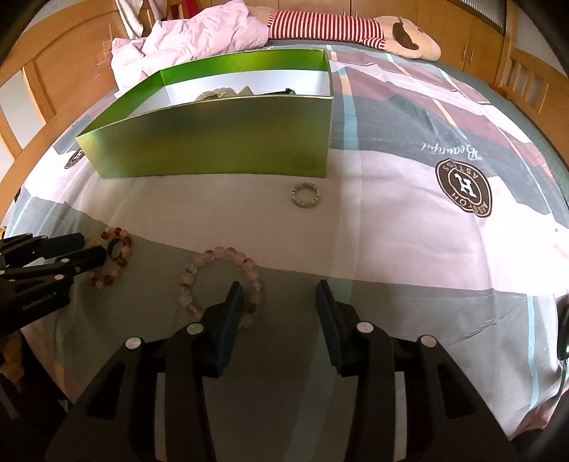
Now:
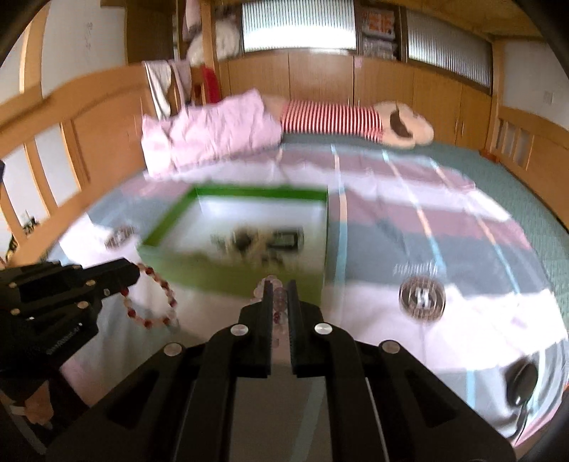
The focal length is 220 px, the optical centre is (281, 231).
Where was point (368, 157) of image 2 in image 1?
[370, 55]
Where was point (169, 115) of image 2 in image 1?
[142, 34]
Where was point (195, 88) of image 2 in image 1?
[171, 8]
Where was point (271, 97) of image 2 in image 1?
[257, 7]
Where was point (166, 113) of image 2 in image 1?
[138, 32]
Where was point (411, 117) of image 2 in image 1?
[417, 31]
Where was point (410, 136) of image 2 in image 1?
[415, 48]
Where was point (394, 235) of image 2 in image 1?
[414, 111]
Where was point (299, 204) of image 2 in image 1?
[289, 71]
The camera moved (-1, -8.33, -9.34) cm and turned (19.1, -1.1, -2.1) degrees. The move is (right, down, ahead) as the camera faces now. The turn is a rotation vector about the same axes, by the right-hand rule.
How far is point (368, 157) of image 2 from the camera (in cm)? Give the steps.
Match in image 1: (370, 55)
Lens distortion: too large to triangulate
Depth ≈ 70.5 cm
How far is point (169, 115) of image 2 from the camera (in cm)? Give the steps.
Match in image 1: (142, 34)
Lens distortion: too large to triangulate
Depth ≈ 78.3 cm
